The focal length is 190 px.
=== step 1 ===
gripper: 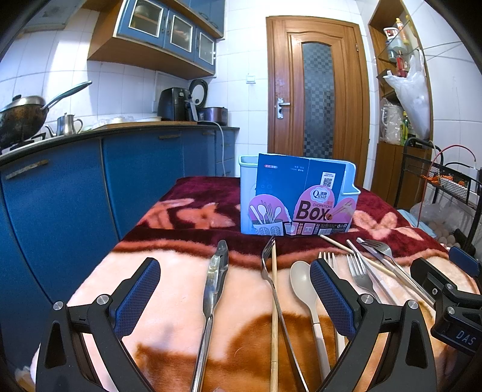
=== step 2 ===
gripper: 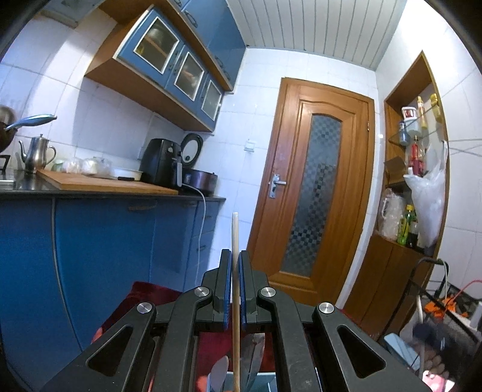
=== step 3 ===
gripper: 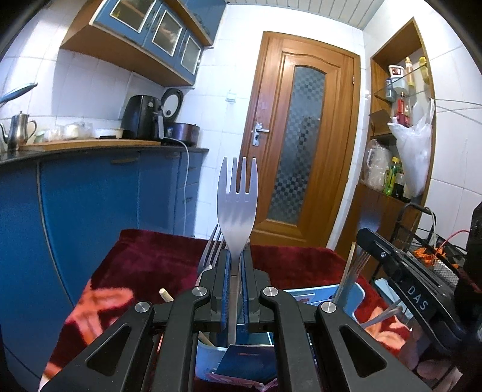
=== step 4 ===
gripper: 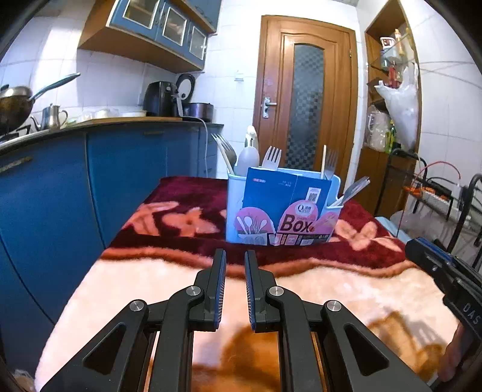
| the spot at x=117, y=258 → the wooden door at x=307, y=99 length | 1581mm. |
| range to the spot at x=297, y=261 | 239mm. |
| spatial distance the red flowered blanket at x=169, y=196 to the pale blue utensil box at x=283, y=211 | 281mm. |
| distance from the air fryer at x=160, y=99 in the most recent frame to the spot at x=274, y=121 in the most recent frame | 899mm. |
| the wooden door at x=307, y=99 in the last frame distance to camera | 1253mm. |
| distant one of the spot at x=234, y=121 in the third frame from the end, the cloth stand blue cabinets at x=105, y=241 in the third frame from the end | The spot at x=234, y=121 in the third frame from the end. |
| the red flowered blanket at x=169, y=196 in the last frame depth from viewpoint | 418mm. |
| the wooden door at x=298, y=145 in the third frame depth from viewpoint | 1288mm. |
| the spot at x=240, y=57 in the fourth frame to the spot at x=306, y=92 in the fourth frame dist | 651mm. |
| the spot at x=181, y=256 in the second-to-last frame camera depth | 361mm. |
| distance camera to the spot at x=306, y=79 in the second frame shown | 1287mm. |
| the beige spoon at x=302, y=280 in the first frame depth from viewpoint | 169mm. |
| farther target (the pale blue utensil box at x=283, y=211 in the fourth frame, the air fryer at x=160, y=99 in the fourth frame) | The air fryer. |
